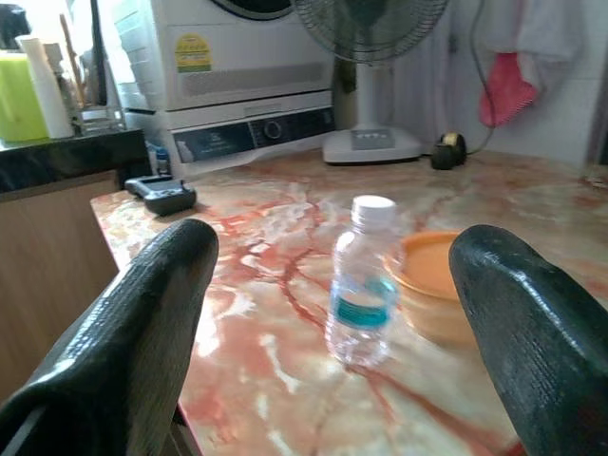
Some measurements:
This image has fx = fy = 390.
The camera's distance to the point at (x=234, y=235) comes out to 0.557m.
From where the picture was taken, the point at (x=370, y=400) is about 0.266m away.
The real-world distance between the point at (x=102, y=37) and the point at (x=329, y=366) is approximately 1.083m.
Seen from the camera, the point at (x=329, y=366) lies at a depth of 0.300m.
